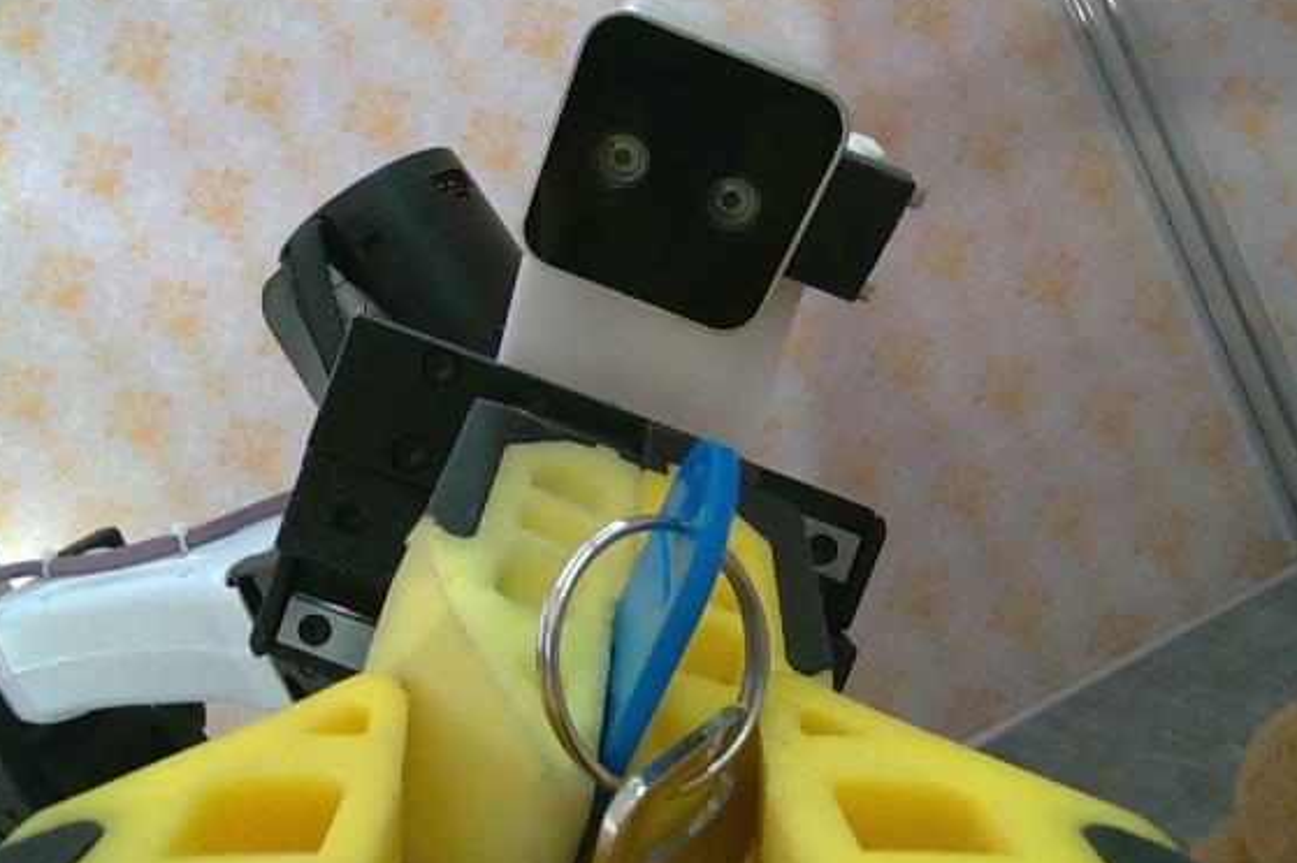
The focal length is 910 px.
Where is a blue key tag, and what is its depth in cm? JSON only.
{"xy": [674, 578], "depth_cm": 8.1}
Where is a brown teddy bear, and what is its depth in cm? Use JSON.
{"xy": [1261, 854], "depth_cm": 32.2}
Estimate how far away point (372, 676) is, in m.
0.089
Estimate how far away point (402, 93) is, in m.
0.707
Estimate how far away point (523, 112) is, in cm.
71.3
